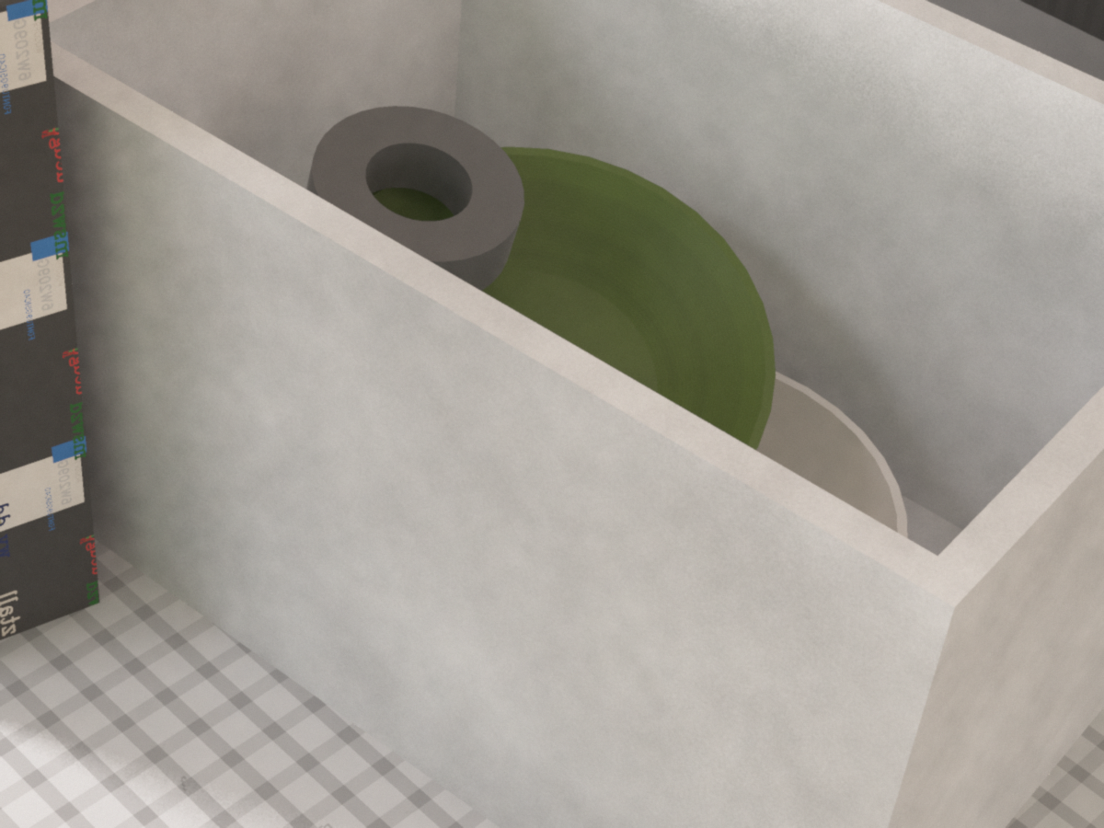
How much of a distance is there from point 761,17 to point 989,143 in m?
0.081

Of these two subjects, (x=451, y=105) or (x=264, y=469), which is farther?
(x=451, y=105)

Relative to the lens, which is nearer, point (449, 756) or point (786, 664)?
point (786, 664)

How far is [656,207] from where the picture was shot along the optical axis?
0.672m

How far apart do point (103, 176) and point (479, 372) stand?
0.128 metres

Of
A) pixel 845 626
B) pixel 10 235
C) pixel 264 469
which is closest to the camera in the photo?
pixel 845 626

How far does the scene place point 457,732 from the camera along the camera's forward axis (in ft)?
1.935

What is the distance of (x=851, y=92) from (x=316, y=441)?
197mm

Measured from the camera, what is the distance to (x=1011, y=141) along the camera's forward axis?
2.004 feet

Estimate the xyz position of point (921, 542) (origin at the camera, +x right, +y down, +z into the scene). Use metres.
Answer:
(0.118, 0.041, 0.693)

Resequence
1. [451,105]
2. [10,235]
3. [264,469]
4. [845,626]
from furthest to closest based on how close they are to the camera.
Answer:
1. [451,105]
2. [264,469]
3. [10,235]
4. [845,626]

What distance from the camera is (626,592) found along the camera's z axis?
510 mm

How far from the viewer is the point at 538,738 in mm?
565

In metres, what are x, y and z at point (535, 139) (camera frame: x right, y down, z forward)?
(-0.005, -0.093, 0.736)

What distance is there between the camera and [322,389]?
549mm

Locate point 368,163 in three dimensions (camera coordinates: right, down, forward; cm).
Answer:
(-5.4, -7.4, 63.6)

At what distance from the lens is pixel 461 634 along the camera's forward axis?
564mm

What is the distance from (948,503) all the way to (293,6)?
10.23 inches

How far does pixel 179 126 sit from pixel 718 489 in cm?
17.3

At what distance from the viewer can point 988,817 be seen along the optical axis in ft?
1.924

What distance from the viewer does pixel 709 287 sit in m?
0.663

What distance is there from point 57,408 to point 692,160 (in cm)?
22.2

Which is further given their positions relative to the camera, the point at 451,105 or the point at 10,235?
the point at 451,105
